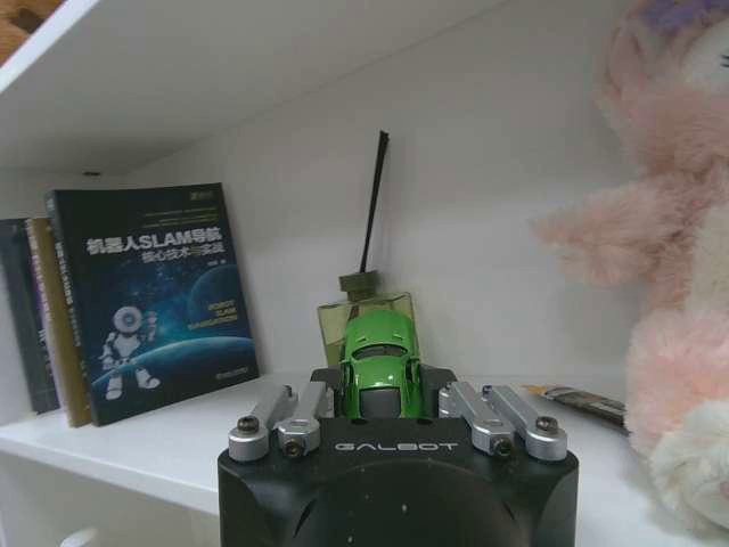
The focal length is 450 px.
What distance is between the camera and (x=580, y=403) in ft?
0.954
